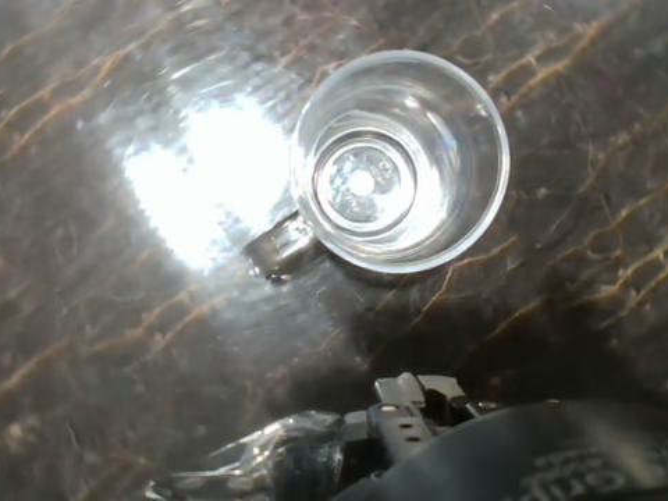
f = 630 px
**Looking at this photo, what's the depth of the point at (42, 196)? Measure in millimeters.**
Roughly 375 millimeters

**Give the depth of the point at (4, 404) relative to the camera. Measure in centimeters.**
Roughly 37.5 centimeters

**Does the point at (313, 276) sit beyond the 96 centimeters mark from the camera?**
No

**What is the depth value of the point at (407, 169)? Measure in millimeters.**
Roughly 389 millimeters

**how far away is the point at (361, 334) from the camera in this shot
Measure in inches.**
Roughly 15.4 inches

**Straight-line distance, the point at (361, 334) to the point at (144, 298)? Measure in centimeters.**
Roughly 13.5 centimeters

